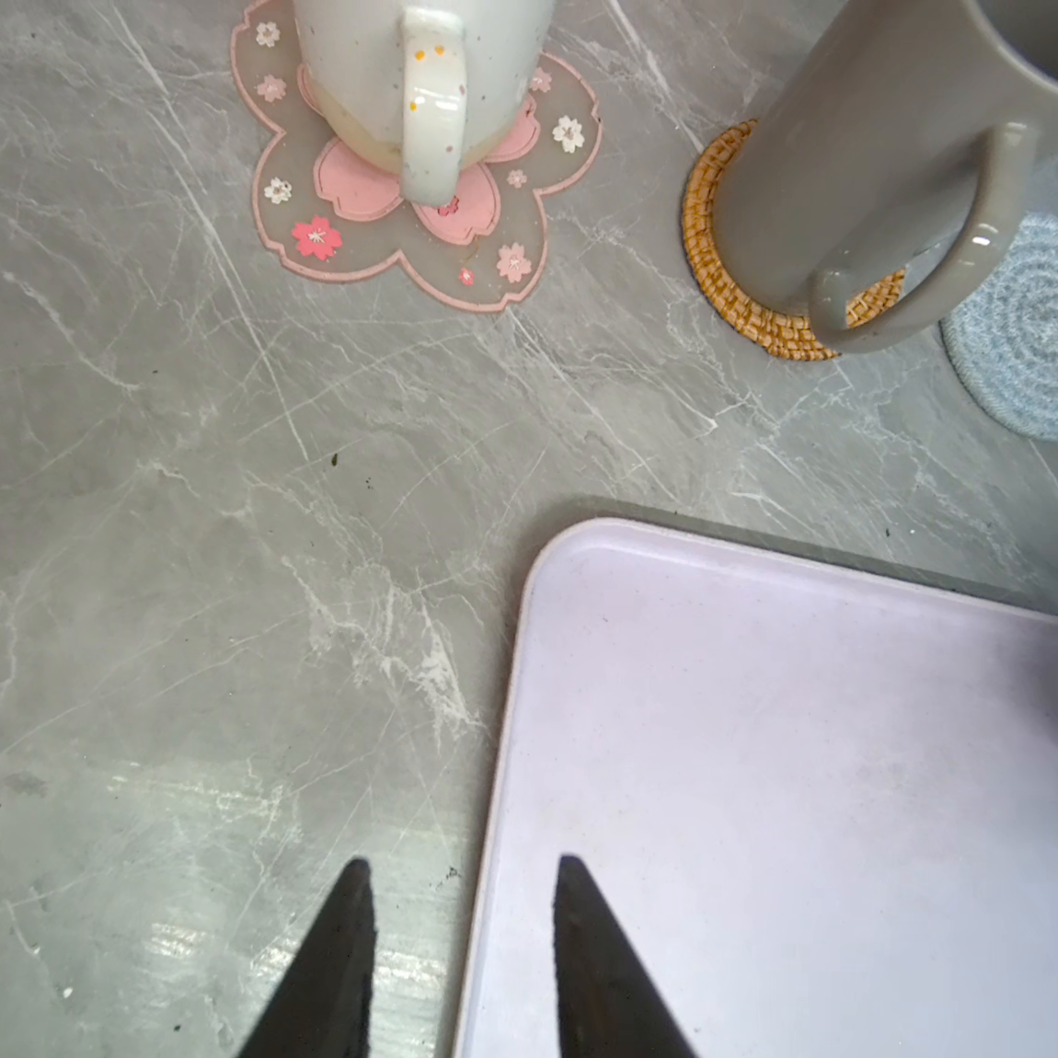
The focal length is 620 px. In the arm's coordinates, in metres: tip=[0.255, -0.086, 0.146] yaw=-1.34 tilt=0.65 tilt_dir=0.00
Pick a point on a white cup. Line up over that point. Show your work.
White cup: pixel (422, 71)
Where the gripper would land: (396, 754)
Gap right in the picture: about -0.002 m
Gap up in the picture: about 0.175 m
Picture right, in the arm's axes = (cos(yaw), sin(yaw)) = (cos(-1.34), sin(-1.34)) = (0.229, -0.973)
Picture up, in the arm's axes = (-sin(yaw), cos(yaw)) = (0.973, 0.229)
Move = gap right * picture right + gap up * picture up = -0.002 * (0.229, -0.973) + 0.175 * (0.973, 0.229) = (0.170, 0.042) m
Goal = tip + move = (0.255, -0.086) + (0.170, 0.042) = (0.425, -0.044) m
Length of the move = sqrt(0.170^2 + 0.042^2) = 0.175 m
Lined up to begin with (within 0.02 m)? 0.175 >= 0.02, so no
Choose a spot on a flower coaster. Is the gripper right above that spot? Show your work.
Flower coaster: pixel (336, 220)
Where the gripper would land: (396, 754)
Gap right in the picture: about -0.027 m
Gap up in the picture: about 0.194 m
Picture right, in the arm's axes = (cos(yaw), sin(yaw)) = (cos(-1.34), sin(-1.34)) = (0.229, -0.973)
Picture up, in the arm's axes = (-sin(yaw), cos(yaw)) = (0.973, 0.229)
Move = gap right * picture right + gap up * picture up = -0.027 * (0.229, -0.973) + 0.194 * (0.973, 0.229) = (0.183, 0.071) m
Goal = tip + move = (0.255, -0.086) + (0.183, 0.071) = (0.438, -0.015) m
Length of the move = sqrt(0.183^2 + 0.071^2) = 0.196 m
Lined up (within 0.02 m)? 0.196 >= 0.02, so no
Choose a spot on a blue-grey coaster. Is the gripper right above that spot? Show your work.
Blue-grey coaster: pixel (1041, 335)
Where the gripper would land: (396, 754)
Gap right in the picture: about 0.296 m
Gap up in the picture: about 0.168 m
Picture right, in the arm's axes = (cos(yaw), sin(yaw)) = (cos(-1.34), sin(-1.34)) = (0.229, -0.973)
Picture up, in the arm's axes = (-sin(yaw), cos(yaw)) = (0.973, 0.229)
Move = gap right * picture right + gap up * picture up = 0.296 * (0.229, -0.973) + 0.168 * (0.973, 0.229) = (0.231, -0.250) m
Goal = tip + move = (0.255, -0.086) + (0.231, -0.250) = (0.486, -0.336) m
Length of the move = sqrt(0.231^2 + (-0.250)^2) = 0.340 m
Lined up (within 0.02 m)? 0.340 >= 0.02, so no
